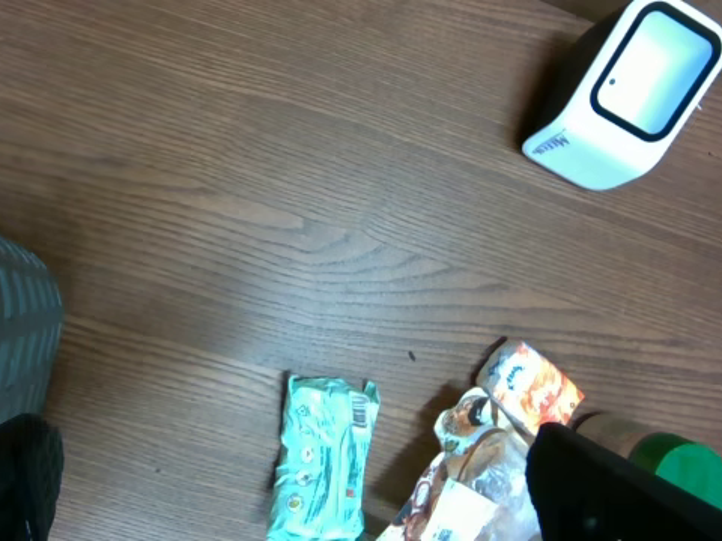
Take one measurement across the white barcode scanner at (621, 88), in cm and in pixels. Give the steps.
True size ≈ 10.1 cm
Edges: (571, 55), (681, 129)
Apparent size = √((681 − 571)² + (129 − 55)²) = 133 px
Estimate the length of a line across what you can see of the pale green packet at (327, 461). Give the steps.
True size ≈ 6.2 cm
Edges: (282, 456), (364, 466)
Apparent size = √((364 − 282)² + (466 − 456)²) = 83 px
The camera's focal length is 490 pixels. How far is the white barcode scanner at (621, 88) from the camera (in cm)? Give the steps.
Depth = focal length × true size ÷ apparent size = 490 × 10.1 ÷ 133 = 37.2 cm
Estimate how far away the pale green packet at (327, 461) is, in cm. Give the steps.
Depth = focal length × true size ÷ apparent size = 490 × 6.2 ÷ 83 = 36.6 cm
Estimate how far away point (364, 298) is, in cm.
40.2
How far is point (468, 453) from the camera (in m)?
0.373
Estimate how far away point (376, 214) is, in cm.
40.6
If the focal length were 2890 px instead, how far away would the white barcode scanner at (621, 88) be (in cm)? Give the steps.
Depth = focal length × true size ÷ apparent size = 2890 × 10.1 ÷ 133 = 219.5 cm
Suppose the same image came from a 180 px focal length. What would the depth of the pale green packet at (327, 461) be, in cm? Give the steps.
Depth = focal length × true size ÷ apparent size = 180 × 6.2 ÷ 83 = 13.4 cm
